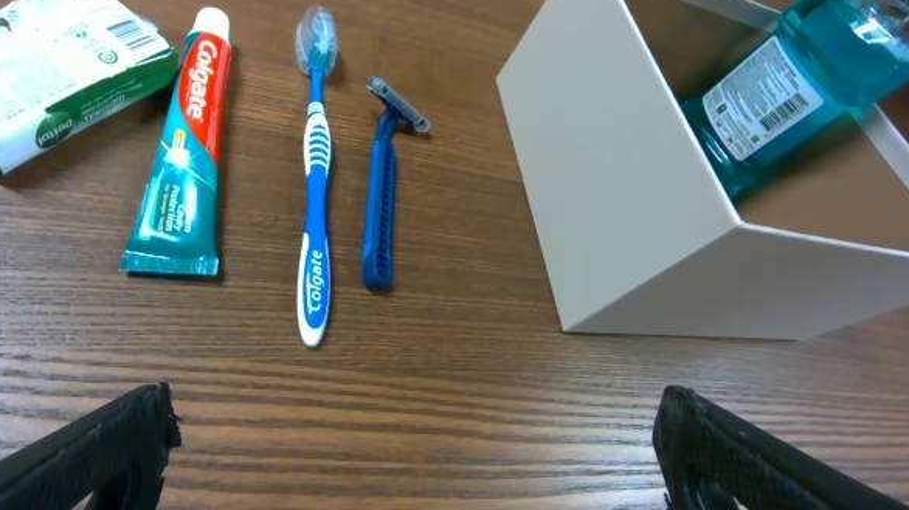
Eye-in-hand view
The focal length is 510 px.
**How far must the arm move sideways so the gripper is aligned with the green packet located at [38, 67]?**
Should be 14.4 cm to the left.

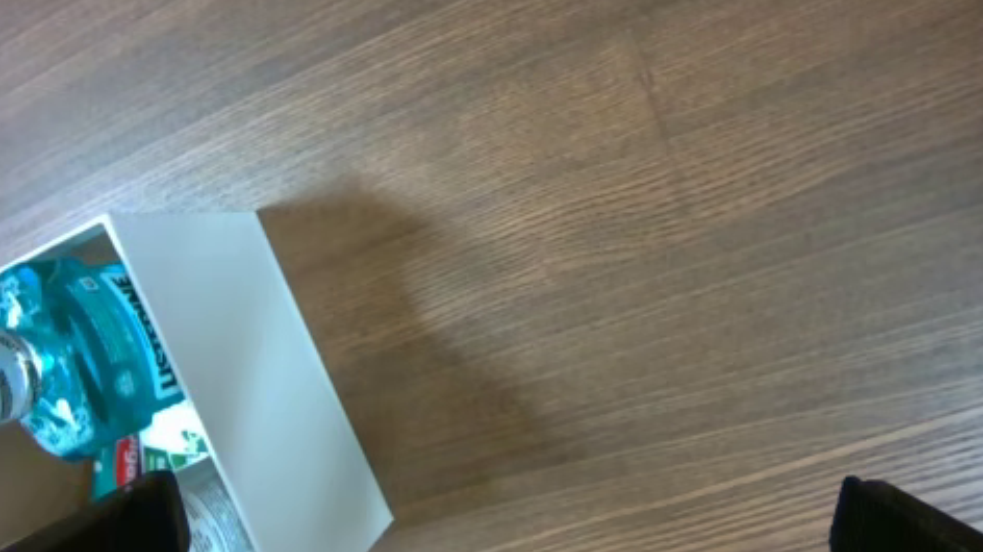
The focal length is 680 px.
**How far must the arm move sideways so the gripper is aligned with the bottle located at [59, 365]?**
Should be 16.5 cm to the left.

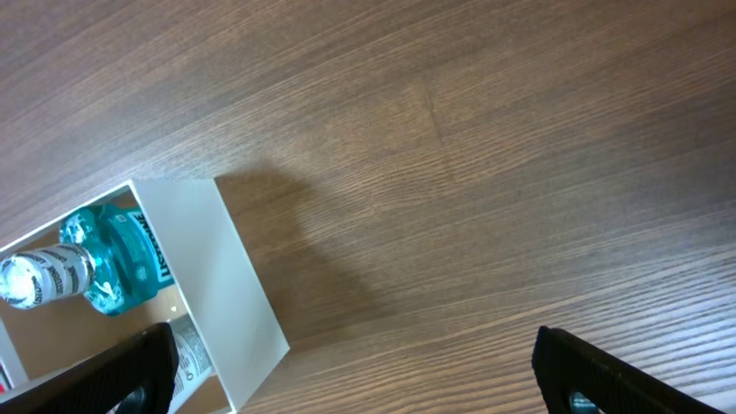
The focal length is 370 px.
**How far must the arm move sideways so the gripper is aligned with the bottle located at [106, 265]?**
Should be 16.5 cm to the left.

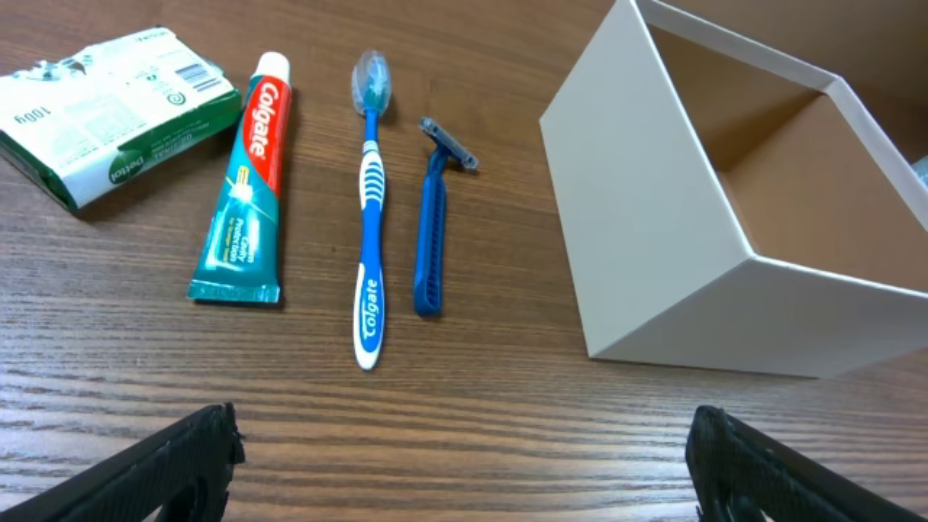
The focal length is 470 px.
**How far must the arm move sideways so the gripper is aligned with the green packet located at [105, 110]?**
Should be 14.5 cm to the left.

